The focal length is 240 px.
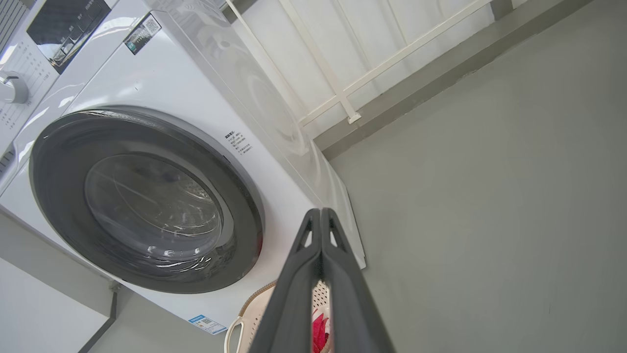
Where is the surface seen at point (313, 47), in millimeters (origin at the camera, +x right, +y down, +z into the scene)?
(13, -741, 1185)

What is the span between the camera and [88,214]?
551 millimetres

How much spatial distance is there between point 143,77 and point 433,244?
2.407 feet

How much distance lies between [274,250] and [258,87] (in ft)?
1.473

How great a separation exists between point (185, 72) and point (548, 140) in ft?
2.980

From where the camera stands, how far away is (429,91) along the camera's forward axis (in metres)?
1.200

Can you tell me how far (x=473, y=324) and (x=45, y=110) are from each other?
91.2cm

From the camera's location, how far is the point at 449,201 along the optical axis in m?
0.701

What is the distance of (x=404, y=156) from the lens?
100.2 cm

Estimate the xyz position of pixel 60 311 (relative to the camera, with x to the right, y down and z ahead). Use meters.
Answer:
(-1.674, 0.767, 1.521)

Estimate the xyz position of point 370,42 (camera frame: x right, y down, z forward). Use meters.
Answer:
(0.325, -0.848, 1.306)

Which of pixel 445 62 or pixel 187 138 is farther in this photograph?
pixel 445 62

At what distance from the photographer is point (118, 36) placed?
370mm

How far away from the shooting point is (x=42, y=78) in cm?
39.9

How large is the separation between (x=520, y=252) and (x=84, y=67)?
0.905 metres

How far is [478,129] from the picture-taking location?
0.843 metres

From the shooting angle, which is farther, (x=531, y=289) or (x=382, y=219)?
(x=382, y=219)

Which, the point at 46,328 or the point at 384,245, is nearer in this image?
the point at 384,245

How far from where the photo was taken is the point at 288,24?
4.127 feet

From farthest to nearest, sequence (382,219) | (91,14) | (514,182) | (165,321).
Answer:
(165,321) > (382,219) > (514,182) > (91,14)

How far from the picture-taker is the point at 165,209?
1.966ft

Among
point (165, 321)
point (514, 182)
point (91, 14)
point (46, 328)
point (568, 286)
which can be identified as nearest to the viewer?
point (91, 14)

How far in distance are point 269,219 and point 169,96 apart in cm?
31.6
